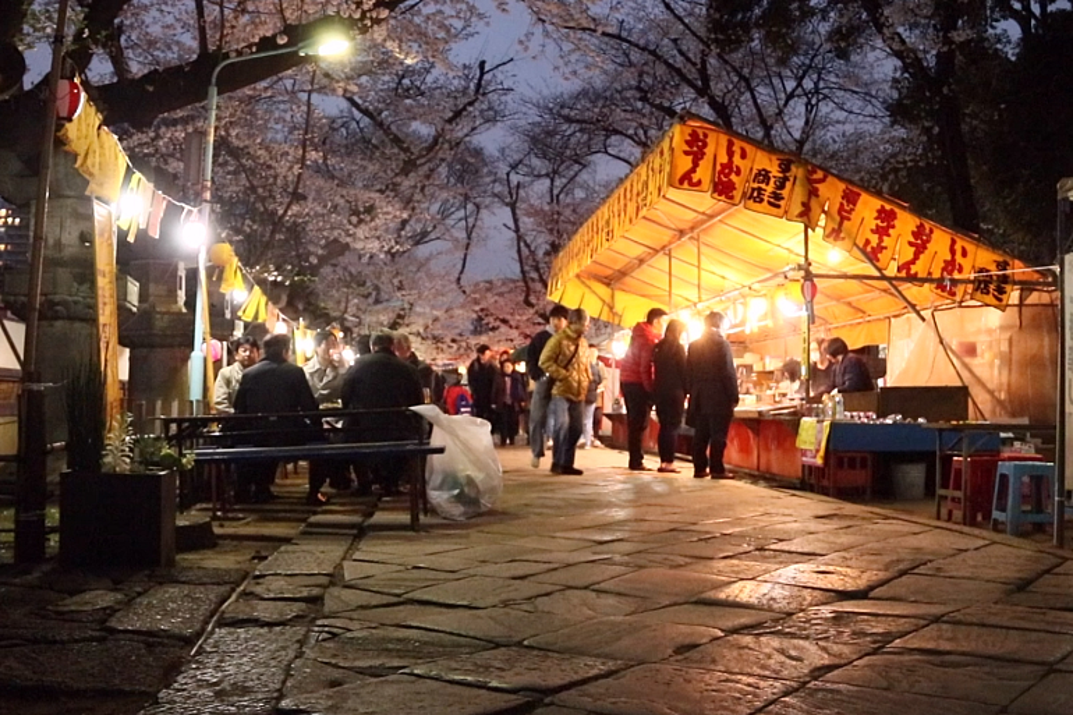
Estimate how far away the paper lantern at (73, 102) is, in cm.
731.6
